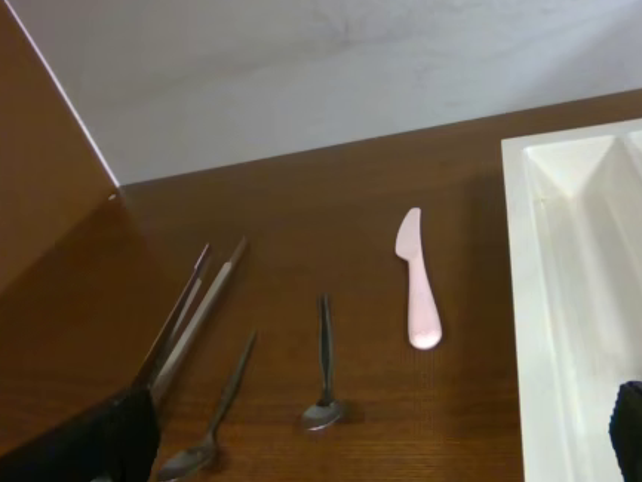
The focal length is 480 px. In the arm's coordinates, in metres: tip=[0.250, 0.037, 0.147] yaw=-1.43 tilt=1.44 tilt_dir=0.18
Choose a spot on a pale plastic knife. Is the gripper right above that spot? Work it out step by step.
Pale plastic knife: pixel (424, 329)
Where the gripper would land: below the image
Gap right in the image ~ -0.012 m
Gap up in the image ~ 0.170 m
Image right, in the arm's axes = (cos(yaw), sin(yaw)) = (cos(-1.43), sin(-1.43)) = (0.140, -0.990)
Image up, in the arm's axes = (-sin(yaw), cos(yaw)) = (0.990, 0.140)
Move = gap right * image right + gap up * image up = -0.012 * (0.140, -0.990) + 0.170 * (0.990, 0.140) = (0.167, 0.036) m
New position = tip + move = (0.250, 0.037) + (0.167, 0.036) = (0.417, 0.073) m
Length of the move = sqrt(0.167**2 + 0.036**2) = 0.171 m
Lined up (within 0.02 m)? 0.171 >= 0.02, so no
